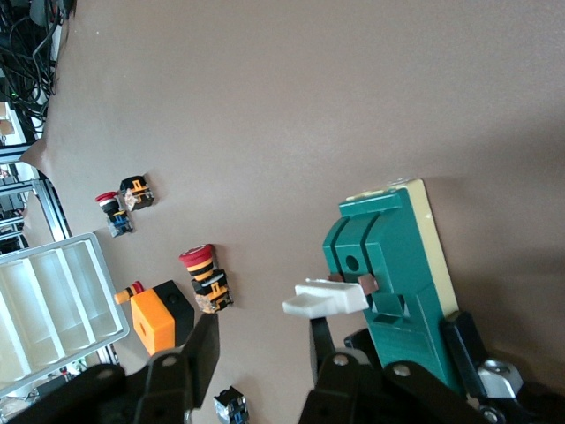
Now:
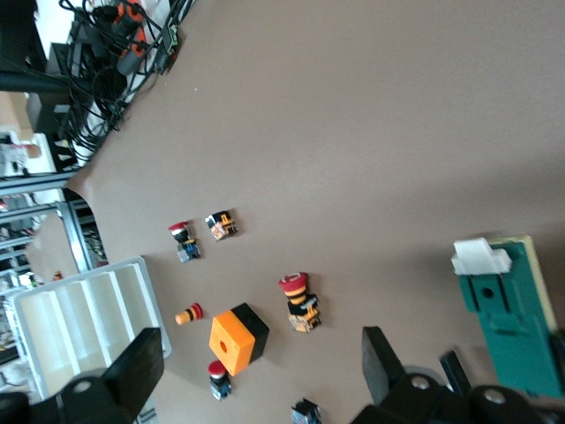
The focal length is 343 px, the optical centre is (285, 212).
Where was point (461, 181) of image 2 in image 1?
[341, 109]
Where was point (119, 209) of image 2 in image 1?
[71, 183]
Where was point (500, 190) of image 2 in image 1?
[386, 115]
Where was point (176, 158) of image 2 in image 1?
[97, 120]
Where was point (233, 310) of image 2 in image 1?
[155, 288]
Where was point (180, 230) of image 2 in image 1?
[109, 200]
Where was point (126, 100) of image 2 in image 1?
[52, 57]
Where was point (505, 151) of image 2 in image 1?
[386, 55]
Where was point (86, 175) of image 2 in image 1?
[42, 148]
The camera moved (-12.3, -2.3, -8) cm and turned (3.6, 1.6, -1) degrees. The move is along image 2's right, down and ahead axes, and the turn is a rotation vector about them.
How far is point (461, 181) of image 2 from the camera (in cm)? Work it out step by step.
In image 1: (341, 109)
Lens distortion: small
With the camera's turn undone = (341, 109) rotated by (-3.6, -1.6, 1) degrees = (332, 133)
Shift in x = 332 - 461 = -129 px
Pixels from centre = 332 - 285 = 47 px
Depth = (focal length · move right - pixels from centre · move ahead) / shift = (343 · (-12.3) - 47 · (-8)) / (-129) = (-4218.9 - (-376)) / (-129) = -3842.9 / (-129) = 29.8 cm
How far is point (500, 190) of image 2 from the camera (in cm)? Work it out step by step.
In image 1: (386, 115)
Lens distortion: small
With the camera's turn undone = (386, 115) rotated by (-3.6, -1.6, 1) degrees = (376, 140)
Shift in x = 376 - 500 = -124 px
Pixels from centre = 376 - 285 = 91 px
Depth = (focal length · move right - pixels from centre · move ahead) / shift = (343 · (-12.3) - 91 · (-8)) / (-124) = (-4218.9 - (-728)) / (-124) = -3490.9 / (-124) = 28.2 cm
